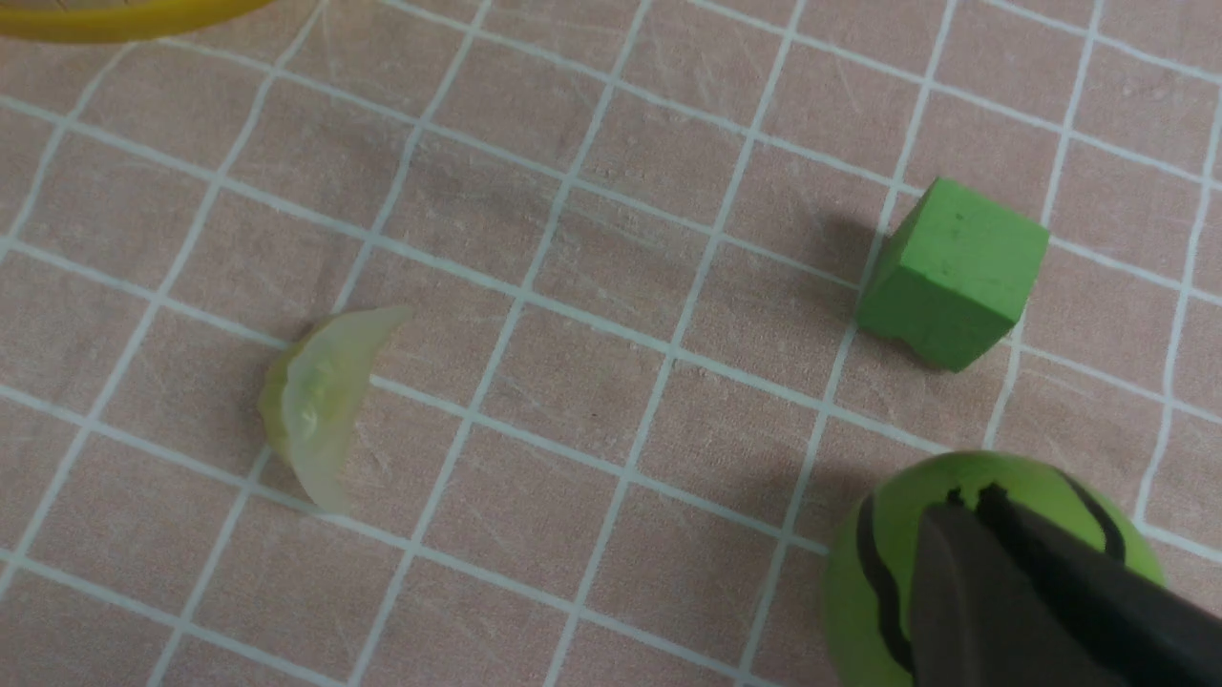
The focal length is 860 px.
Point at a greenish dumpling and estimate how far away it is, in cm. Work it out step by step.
Pixel: (319, 406)
Endpoints: (265, 375), (359, 407)
Size in pixels = sqrt((359 - 265)**2 + (407 - 375)**2) = 99 px
Physical size ~ 2.6 cm
Distance from the camera = focal length * physical size / size in pixels = 860 * 2.6 / 99 = 22.6 cm
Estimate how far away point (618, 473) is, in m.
0.250
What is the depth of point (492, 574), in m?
0.240
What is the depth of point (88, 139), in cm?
26.6
